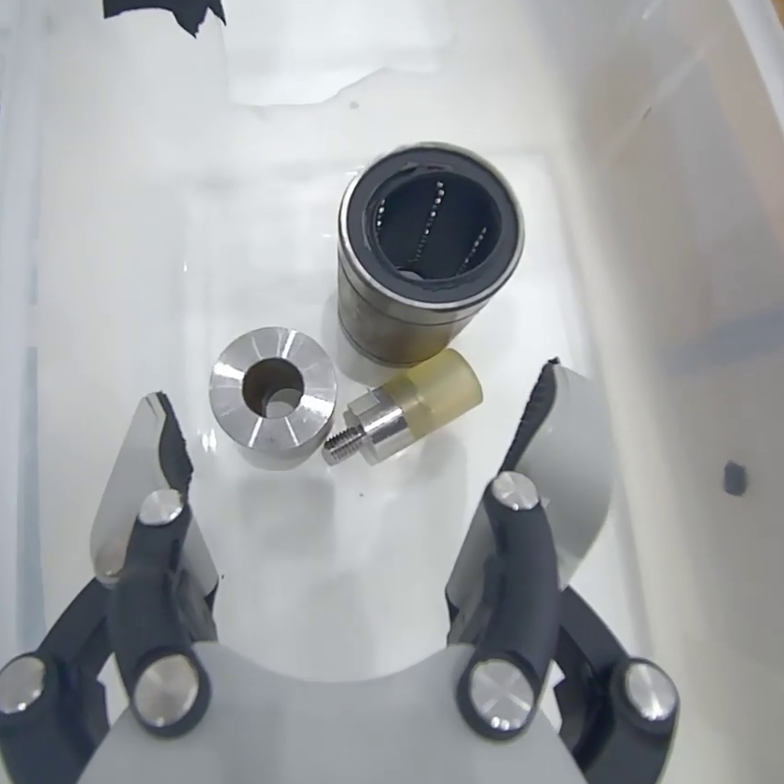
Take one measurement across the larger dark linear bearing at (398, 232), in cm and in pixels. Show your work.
True size ≈ 5.0 cm
Opposite edges: (350, 186), (479, 310)
Size in the image = sqrt((479 - 350)^2 + (310 - 186)^2) = 179 px
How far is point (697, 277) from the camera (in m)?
0.147
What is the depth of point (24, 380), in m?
0.091
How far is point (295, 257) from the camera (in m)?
0.193
